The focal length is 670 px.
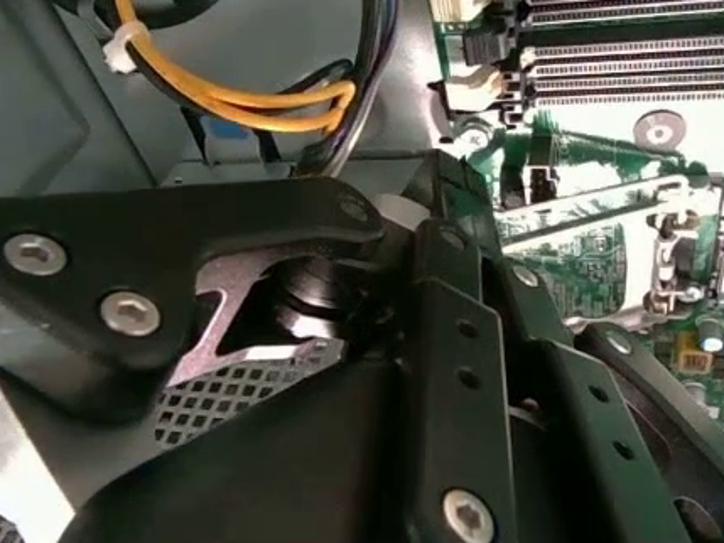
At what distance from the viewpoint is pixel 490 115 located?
15.9cm

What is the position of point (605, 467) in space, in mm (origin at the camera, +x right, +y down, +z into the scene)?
(29, 23, 79)

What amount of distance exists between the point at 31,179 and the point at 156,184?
0.170ft

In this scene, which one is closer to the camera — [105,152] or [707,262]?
[707,262]

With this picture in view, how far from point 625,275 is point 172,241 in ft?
0.469

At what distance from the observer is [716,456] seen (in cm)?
9.9

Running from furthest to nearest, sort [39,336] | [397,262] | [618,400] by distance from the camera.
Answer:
1. [397,262]
2. [618,400]
3. [39,336]

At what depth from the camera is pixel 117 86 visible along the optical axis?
19.8cm

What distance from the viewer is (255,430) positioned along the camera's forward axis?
0.241 feet

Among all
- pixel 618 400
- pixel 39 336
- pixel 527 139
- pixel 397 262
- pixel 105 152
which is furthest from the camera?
pixel 105 152

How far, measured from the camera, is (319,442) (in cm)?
7.4

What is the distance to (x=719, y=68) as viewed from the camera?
5.15 inches

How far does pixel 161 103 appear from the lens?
0.652ft

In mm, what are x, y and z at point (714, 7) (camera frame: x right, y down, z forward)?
(67, -50, 121)

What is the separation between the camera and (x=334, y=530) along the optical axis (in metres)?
0.066

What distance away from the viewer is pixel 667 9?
0.124 metres

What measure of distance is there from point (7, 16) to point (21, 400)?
0.136 metres

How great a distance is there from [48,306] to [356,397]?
36 mm

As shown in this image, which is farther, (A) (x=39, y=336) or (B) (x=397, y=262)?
(B) (x=397, y=262)

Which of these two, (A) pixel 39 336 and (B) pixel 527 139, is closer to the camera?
(A) pixel 39 336

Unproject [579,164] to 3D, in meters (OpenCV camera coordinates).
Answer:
(0.055, -0.027, 0.165)

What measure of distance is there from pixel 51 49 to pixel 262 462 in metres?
0.158

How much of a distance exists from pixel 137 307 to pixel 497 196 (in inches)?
4.77
